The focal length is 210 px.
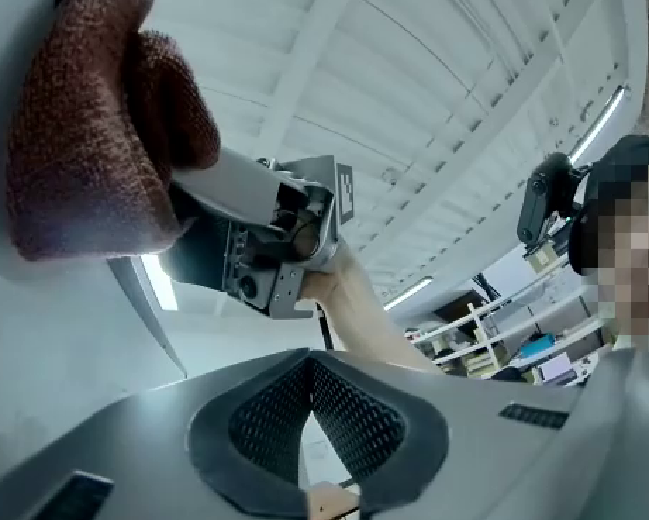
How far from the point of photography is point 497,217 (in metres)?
2.485

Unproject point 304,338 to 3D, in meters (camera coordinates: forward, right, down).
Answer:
(3.297, -0.306, 1.263)

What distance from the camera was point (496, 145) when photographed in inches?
57.82

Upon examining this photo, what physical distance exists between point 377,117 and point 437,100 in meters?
0.434

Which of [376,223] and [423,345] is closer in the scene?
[376,223]

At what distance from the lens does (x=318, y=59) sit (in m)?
0.801

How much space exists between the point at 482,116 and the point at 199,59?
1.906 m

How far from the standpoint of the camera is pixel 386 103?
106.8 centimetres

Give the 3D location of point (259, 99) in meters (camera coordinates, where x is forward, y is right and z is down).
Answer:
(0.908, -0.336, -0.844)

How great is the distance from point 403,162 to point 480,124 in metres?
0.730

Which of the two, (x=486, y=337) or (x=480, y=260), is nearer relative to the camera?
(x=486, y=337)

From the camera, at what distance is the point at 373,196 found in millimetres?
1758

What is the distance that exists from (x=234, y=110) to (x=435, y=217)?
2230 mm

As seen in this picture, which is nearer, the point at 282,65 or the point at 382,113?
the point at 282,65

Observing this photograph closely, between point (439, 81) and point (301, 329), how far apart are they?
3.443 metres

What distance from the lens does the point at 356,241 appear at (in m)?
2.321

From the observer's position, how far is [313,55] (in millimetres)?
747

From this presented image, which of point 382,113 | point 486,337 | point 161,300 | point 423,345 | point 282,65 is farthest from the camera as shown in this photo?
point 423,345

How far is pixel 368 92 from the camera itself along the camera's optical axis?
99.3 cm

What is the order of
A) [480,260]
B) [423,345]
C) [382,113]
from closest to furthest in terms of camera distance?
[382,113] → [480,260] → [423,345]

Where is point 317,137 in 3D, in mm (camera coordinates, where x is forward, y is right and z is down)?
(1189, -38, -759)

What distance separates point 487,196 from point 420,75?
71.96 inches

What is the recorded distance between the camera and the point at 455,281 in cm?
364.9
